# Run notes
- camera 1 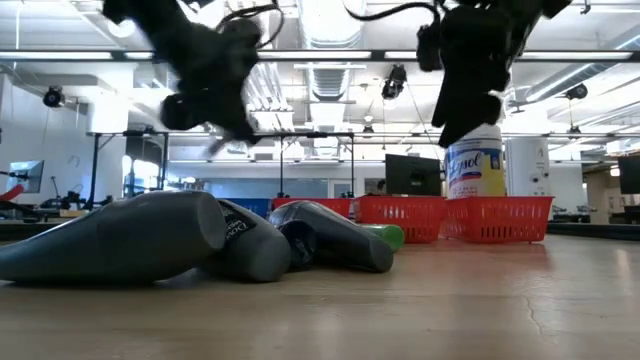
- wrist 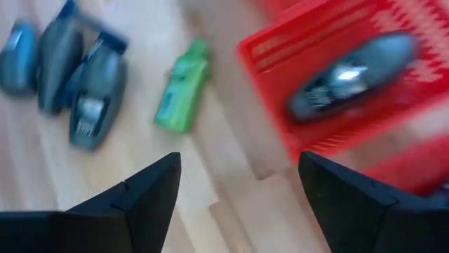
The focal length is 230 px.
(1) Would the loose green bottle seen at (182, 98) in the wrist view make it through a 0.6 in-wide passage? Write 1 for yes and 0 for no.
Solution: 0
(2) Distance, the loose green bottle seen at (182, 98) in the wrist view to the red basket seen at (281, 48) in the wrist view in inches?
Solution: 4.2
